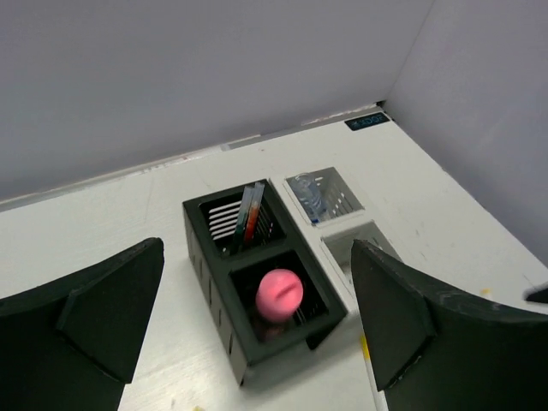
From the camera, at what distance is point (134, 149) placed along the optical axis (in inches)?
22.25

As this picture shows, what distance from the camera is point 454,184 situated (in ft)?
2.13

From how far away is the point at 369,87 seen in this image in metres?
0.74

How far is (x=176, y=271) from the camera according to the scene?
0.47 meters

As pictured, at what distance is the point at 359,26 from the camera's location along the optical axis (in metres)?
0.59

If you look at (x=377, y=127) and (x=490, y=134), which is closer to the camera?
(x=490, y=134)

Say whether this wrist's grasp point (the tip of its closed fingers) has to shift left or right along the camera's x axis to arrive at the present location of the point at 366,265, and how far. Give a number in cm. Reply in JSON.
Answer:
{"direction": "right", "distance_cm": 4.2}

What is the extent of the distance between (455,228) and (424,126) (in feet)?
0.87

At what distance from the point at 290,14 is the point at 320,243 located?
0.36 m

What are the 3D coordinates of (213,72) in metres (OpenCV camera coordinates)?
(-0.084, -0.213, 0.524)

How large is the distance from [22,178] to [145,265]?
499 mm

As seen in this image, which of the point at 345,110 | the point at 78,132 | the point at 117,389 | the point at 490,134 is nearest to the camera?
the point at 117,389

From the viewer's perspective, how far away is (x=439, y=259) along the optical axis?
53.9 cm

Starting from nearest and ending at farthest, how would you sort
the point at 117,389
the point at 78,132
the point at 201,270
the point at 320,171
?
the point at 117,389, the point at 201,270, the point at 320,171, the point at 78,132

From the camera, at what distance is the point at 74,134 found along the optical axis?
49.0cm

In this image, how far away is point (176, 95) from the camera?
52.5cm

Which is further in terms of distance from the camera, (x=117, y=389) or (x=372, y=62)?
(x=372, y=62)

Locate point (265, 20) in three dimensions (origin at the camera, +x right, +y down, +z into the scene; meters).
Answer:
(-0.004, -0.280, 0.497)

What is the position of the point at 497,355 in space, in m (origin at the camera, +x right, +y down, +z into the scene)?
(0.037, 0.023, 0.053)

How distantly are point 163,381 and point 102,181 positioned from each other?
1.104 feet

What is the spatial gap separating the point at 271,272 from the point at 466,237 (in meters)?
0.42

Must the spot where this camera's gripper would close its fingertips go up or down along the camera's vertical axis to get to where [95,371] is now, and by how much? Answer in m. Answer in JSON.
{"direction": "down", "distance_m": 0.029}

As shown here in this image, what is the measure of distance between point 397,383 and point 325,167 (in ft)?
1.20

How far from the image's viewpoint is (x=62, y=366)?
0.260 ft

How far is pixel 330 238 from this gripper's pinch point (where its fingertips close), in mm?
252

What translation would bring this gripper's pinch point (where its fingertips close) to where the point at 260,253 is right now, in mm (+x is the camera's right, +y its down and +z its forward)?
(-2, 30, 207)

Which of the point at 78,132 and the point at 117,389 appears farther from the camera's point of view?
the point at 78,132
